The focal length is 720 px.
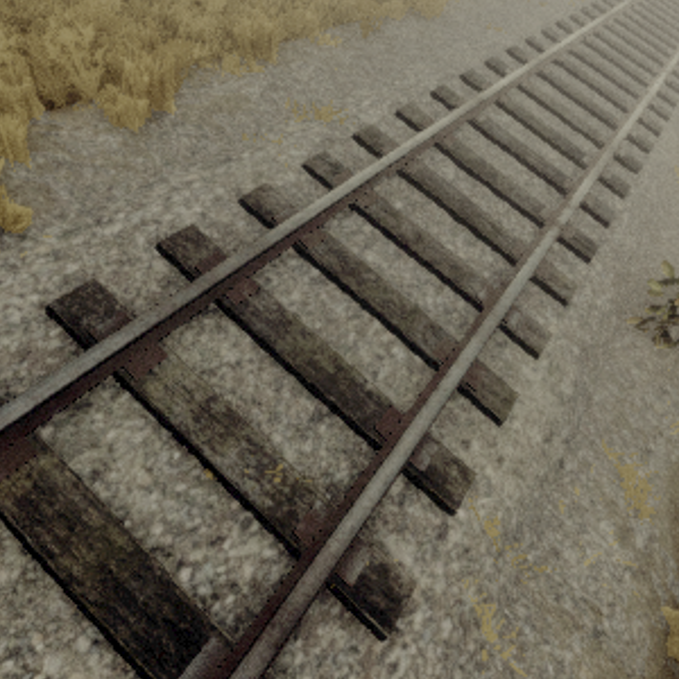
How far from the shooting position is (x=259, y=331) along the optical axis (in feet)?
15.2

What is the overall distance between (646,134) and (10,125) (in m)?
9.80

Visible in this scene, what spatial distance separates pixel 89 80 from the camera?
19.4ft

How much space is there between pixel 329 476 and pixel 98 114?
3.52 metres

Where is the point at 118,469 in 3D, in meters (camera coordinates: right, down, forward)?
(-1.13, 0.65, 3.59)

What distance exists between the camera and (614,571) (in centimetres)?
529

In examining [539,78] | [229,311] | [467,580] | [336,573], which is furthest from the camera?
[539,78]

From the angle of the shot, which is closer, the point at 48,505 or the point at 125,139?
the point at 48,505

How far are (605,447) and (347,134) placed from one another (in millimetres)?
3538

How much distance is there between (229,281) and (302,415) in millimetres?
1008

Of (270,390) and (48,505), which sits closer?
(48,505)

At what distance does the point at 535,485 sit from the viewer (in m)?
5.27

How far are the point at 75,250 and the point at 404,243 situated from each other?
2.83 meters

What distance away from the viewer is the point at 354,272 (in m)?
5.54

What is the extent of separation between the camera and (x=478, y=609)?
4.31m

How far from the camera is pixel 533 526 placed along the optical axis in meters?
5.09

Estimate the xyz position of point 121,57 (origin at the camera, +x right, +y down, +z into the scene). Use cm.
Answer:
(-196, -253, 607)

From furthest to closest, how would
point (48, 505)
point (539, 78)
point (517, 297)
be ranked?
point (539, 78) → point (517, 297) → point (48, 505)

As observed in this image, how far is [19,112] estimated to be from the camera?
521 centimetres

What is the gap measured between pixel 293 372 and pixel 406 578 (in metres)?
1.35

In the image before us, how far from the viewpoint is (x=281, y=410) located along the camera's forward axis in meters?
4.40

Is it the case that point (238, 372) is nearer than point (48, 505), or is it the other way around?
point (48, 505)

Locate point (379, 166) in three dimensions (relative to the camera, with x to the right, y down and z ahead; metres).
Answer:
(0.32, -1.55, 6.39)
